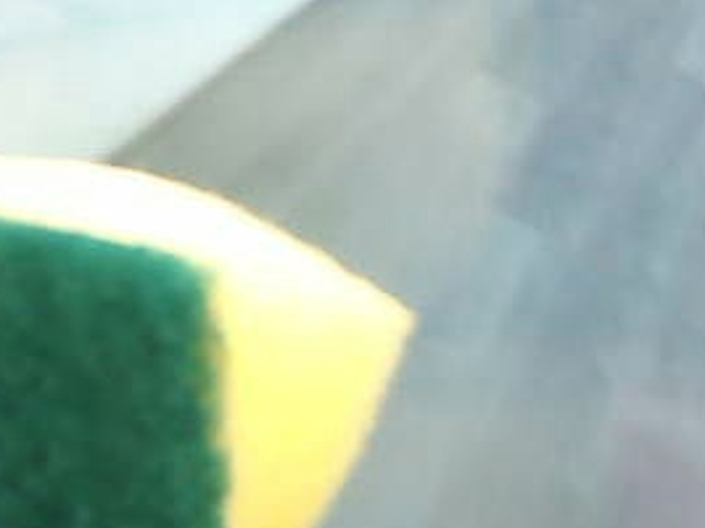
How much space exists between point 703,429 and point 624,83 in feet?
3.47

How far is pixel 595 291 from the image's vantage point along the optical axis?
6.780 feet

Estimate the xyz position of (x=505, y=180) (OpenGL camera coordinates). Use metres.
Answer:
(0.277, 0.154, -2.249)

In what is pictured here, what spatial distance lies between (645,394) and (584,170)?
60.2 centimetres

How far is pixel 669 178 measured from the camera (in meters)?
2.46

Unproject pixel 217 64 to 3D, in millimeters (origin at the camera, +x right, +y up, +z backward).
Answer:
(-233, 348, -2071)

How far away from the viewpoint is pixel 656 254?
87.44 inches

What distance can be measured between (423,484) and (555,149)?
3.277 feet

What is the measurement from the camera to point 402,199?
2078 mm

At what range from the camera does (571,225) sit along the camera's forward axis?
7.228 ft

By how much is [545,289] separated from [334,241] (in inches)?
14.21

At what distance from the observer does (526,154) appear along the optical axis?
234.5 cm

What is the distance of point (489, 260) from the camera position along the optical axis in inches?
80.19

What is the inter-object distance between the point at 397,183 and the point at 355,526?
2.529ft

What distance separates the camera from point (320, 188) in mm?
2023

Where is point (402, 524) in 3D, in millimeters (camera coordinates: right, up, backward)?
(59, -320, -1532)

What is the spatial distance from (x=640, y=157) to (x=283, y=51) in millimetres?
744

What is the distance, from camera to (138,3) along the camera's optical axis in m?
1.54
